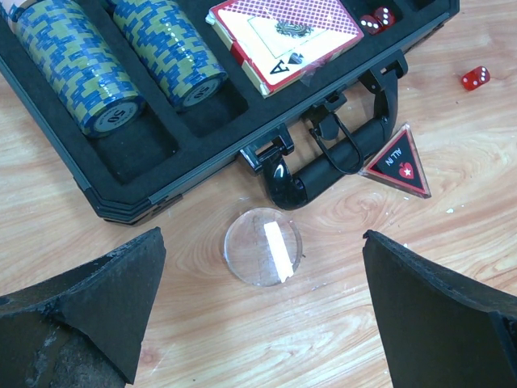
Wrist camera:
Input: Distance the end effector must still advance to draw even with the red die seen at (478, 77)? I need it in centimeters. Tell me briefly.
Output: Estimated 22.1 cm.
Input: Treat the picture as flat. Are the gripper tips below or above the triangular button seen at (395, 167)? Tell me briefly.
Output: The gripper tips appear below the triangular button seen at (395, 167) in the picture.
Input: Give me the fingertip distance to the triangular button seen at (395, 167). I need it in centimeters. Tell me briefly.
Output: Roughly 19.0 cm.
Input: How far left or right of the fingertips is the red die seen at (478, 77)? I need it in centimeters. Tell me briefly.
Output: 20.5 cm right, roughly.
